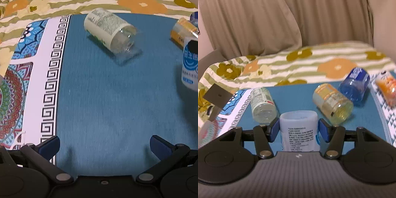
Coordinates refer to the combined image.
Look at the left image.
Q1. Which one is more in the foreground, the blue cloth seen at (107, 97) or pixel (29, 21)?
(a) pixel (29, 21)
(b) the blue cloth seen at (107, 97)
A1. b

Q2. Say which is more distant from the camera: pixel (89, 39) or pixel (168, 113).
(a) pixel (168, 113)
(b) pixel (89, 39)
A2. b

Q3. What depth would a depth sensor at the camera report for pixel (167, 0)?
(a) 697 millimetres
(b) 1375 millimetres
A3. a

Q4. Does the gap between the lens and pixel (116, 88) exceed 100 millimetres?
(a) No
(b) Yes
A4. b

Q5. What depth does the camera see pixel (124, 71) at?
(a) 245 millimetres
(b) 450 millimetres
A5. a

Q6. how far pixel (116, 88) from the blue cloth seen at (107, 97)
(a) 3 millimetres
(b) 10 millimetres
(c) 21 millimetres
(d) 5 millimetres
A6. c

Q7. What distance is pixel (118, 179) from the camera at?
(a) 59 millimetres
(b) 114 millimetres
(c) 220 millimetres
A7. a

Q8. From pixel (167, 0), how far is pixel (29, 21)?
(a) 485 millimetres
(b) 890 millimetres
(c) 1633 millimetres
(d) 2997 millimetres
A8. b

